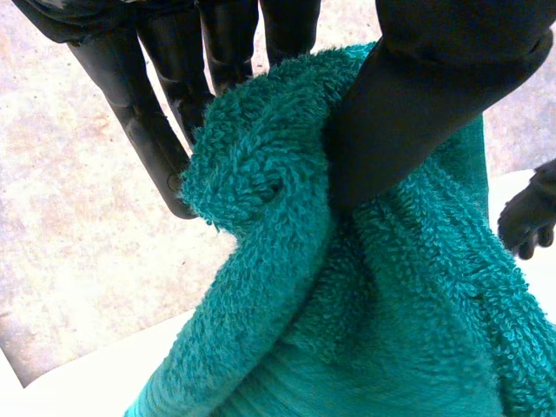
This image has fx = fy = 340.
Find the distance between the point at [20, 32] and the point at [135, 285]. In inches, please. 19.4 inches
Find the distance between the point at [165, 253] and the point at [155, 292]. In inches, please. 3.3 inches
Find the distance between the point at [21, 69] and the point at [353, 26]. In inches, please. 25.4 inches
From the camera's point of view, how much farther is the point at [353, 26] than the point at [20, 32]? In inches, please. 5.9 inches
